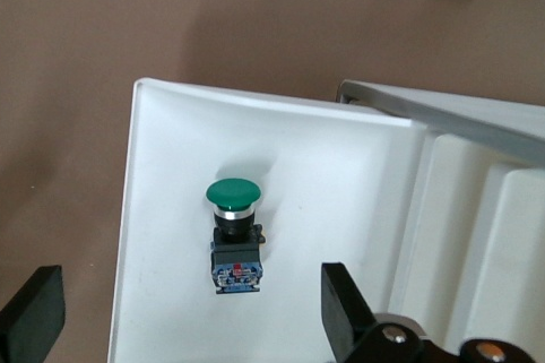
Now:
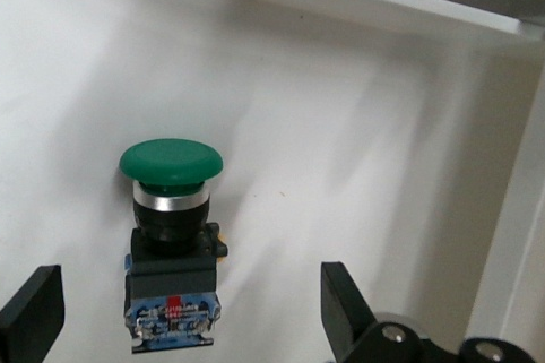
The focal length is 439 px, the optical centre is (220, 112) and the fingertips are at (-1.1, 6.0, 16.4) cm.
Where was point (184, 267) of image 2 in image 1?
[241, 248]
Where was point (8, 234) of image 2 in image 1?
[148, 230]
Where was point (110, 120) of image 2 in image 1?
[200, 169]
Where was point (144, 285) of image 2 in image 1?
[221, 257]
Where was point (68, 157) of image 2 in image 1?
[179, 189]
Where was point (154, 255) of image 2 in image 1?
[226, 241]
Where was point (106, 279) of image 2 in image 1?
[201, 254]
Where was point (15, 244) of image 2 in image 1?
[152, 236]
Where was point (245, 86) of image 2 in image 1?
[275, 148]
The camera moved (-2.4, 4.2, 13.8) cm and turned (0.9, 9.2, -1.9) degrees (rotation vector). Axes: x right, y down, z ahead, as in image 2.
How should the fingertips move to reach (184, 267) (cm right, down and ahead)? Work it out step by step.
Same point in image 1: (241, 248)
Lens distortion: small
Corrected for the turn = (241, 248) rotated by (-0.9, -9.2, 1.9) degrees = (166, 256)
Shift in x = 166 - 184 = -18 px
Pixels from centre = 166 - 220 = -54 px
Depth = (focal length × move right - pixels from centre × move ahead) / shift = (439 × (-2.4) - (-54) × 13.8) / (-18) = (-1053.6 - (-745.2)) / (-18) = -308.4 / (-18) = 17.1 cm
Right of the camera = (x - centre x) × depth / focal length = (184 - 220) × 17.1 / 439 = -1.4 cm
Down from the camera = (y - centre y) × depth / focal length = (267 - 112) × 17.1 / 439 = 6.0 cm
From the fingertips = (right, down, depth) - fingertips = (-1.4, 6.0, 17.1) - (-1.1, 6.0, 16.4) = (-0.3, 0.0, 0.7) cm
Would the fingertips close on that exact spot? maybe
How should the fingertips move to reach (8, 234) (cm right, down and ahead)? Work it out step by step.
Same point in image 1: (148, 230)
Lens distortion: small
Corrected for the turn = (148, 230) rotated by (-0.9, -9.2, 1.9) degrees = (68, 239)
Shift in x = 68 - 8 = 60 px
Pixels from centre = 68 - 220 = -152 px
Depth = (focal length × move right - pixels from centre × move ahead) / shift = (439 × (-2.4) - (-152) × 13.8) / 60 = (-1053.6 - (-2097.6)) / 60 = 1044 / 60 = 17.4 cm
Right of the camera ≈ -8.6 cm
Down from the camera ≈ 4.9 cm
From the fingertips = (right, down, depth) - fingertips = (-8.6, 4.9, 17.4) - (-1.1, 6.0, 16.4) = (-7.5, -1.1, 1.0) cm
Would the fingertips close on that exact spot? no
